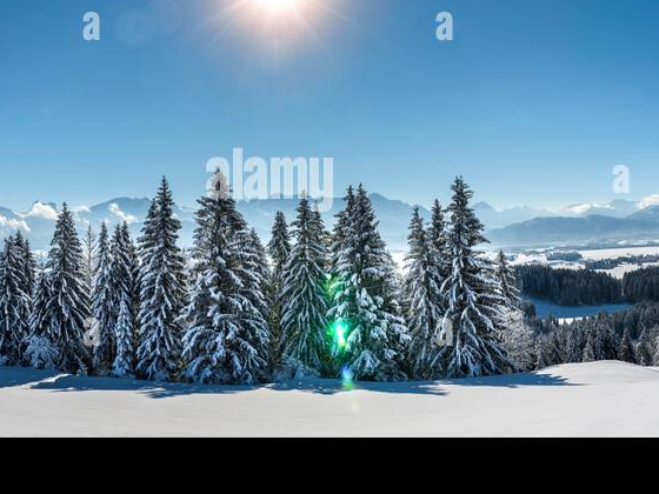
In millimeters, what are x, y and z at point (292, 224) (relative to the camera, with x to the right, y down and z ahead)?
(-2139, -1258, 28990)

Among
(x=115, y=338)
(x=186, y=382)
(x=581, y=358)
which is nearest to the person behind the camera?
(x=186, y=382)

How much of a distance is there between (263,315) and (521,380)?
1150 cm

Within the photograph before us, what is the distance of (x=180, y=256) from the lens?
29.1 metres

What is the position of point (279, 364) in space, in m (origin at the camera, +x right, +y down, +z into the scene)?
(-2.65, 5.84, 27.12)

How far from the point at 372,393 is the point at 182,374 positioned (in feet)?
37.0

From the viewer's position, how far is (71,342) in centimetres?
3223

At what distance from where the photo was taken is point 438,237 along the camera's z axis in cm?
2890

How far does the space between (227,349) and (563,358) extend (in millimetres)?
64375

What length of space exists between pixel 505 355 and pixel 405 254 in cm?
696

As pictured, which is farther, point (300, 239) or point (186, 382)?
point (300, 239)

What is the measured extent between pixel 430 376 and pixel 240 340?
378 inches

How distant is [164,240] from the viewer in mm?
26982

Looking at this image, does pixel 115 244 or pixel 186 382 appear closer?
pixel 186 382

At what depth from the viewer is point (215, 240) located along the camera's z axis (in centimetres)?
2533

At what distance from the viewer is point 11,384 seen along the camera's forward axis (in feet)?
80.6

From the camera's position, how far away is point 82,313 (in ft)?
110

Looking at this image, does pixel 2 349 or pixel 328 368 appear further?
pixel 2 349

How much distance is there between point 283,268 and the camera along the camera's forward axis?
3004 centimetres

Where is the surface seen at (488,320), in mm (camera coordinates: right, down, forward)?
(7625, 3575, 27715)

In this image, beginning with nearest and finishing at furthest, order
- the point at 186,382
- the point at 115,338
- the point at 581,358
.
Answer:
the point at 186,382, the point at 115,338, the point at 581,358

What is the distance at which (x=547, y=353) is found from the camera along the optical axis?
7546 cm

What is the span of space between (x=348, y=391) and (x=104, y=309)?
61.1 feet
